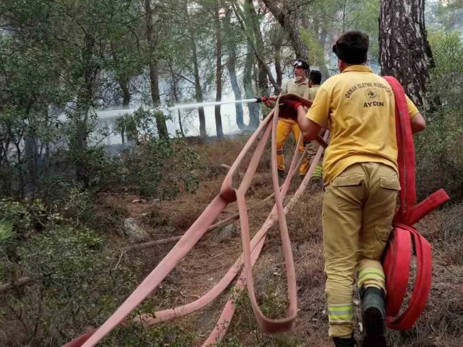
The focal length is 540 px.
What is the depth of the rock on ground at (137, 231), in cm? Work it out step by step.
Endpoints: (124, 218), (146, 240)
Physical span ~ 35.9 cm
Apparent span = sqrt((146 - 124)**2 + (240 - 218)**2) = 31 px
Depth = focal length * physical span / apparent span = 540 * 35.9 / 31 = 625.4 cm
